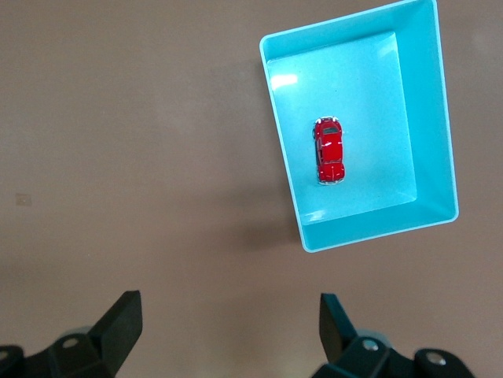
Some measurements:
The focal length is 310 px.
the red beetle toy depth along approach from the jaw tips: 35.3 cm.
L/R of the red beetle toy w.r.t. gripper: Right.
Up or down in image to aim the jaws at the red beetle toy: Up.
